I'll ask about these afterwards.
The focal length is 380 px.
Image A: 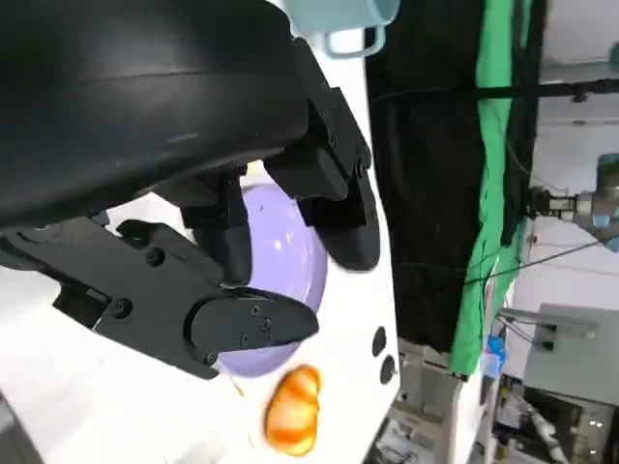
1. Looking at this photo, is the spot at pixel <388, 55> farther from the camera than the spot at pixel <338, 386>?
Yes.
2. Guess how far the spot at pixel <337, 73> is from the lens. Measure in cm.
49.8 centimeters.
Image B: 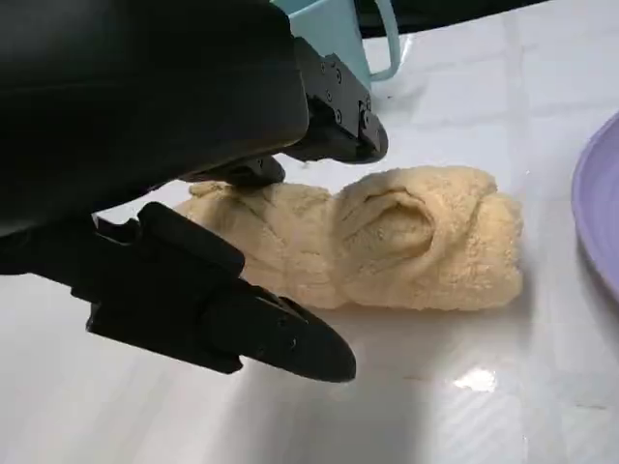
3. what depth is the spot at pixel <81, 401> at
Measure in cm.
22.5 centimeters.
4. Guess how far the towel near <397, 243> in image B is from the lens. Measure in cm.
14.1 centimeters.
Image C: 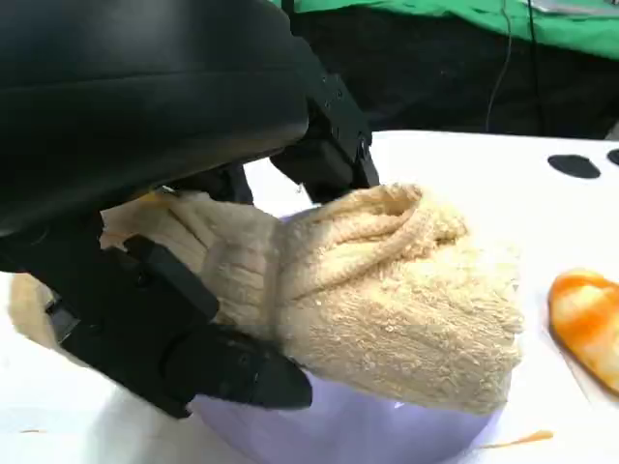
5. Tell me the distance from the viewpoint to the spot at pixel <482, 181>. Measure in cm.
41.6 centimeters.
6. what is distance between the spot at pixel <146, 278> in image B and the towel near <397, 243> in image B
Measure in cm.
8.9 centimeters.
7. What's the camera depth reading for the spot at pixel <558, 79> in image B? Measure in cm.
26.6 centimeters.
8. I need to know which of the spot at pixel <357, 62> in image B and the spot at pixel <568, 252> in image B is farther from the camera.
The spot at pixel <357, 62> in image B.
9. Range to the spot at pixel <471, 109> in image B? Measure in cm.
28.1 centimeters.
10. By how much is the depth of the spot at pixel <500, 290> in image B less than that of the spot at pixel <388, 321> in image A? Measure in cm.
58.9 centimeters.
